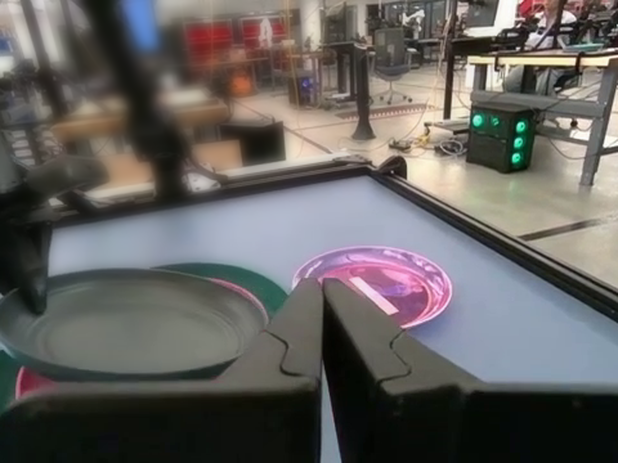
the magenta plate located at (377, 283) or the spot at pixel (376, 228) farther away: the spot at pixel (376, 228)
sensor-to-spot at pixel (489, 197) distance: 288 centimeters
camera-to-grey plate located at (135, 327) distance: 30 centimeters
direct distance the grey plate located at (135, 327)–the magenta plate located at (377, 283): 26 centimeters
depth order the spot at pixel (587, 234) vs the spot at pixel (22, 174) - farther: the spot at pixel (587, 234)
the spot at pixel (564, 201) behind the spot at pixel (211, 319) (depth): 241 centimeters
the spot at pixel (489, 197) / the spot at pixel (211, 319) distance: 287 centimeters
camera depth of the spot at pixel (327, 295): 9 centimeters
